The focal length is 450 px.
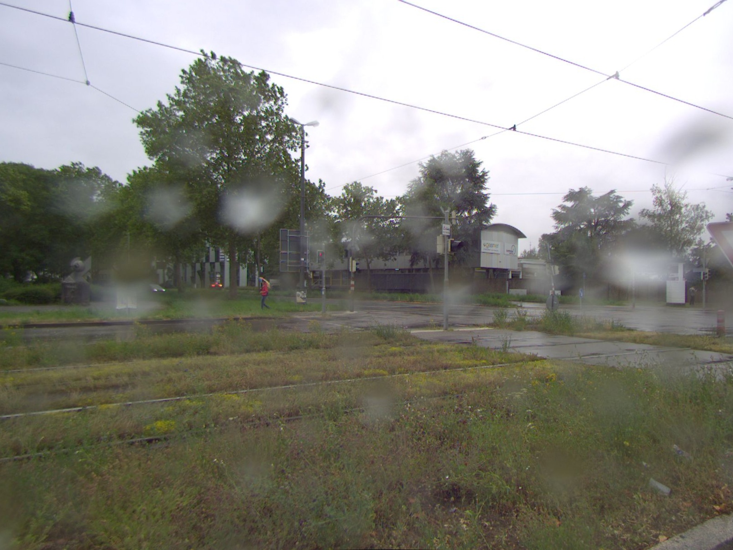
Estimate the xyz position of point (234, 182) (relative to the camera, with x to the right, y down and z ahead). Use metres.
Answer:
(-9.23, -6.21, 32.25)

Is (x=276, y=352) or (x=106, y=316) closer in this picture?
(x=276, y=352)

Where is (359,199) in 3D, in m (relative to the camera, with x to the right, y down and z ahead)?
(-0.80, -9.41, 58.80)

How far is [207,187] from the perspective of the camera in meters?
33.0

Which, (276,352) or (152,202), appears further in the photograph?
(152,202)

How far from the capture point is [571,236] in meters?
49.4

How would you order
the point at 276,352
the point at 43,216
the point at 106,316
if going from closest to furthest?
the point at 276,352 → the point at 106,316 → the point at 43,216

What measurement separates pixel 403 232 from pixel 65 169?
48582mm

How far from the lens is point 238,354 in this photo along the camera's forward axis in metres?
8.47

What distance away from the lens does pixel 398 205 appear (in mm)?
49568

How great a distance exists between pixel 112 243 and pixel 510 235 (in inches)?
1957

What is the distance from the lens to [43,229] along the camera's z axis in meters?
44.3

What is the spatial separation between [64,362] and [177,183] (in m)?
32.3

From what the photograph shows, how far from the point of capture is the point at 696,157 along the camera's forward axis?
4402 mm

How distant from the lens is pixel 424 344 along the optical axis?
994cm

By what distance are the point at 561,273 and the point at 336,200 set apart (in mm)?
28490

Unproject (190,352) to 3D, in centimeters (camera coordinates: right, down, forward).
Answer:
(-341, 146, 900)

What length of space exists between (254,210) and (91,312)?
16.8m

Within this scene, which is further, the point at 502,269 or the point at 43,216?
the point at 502,269

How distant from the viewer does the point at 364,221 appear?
182 ft

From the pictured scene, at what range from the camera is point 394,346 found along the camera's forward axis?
387 inches

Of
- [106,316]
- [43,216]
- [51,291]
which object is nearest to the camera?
[106,316]

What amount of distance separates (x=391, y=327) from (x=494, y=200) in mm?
49535
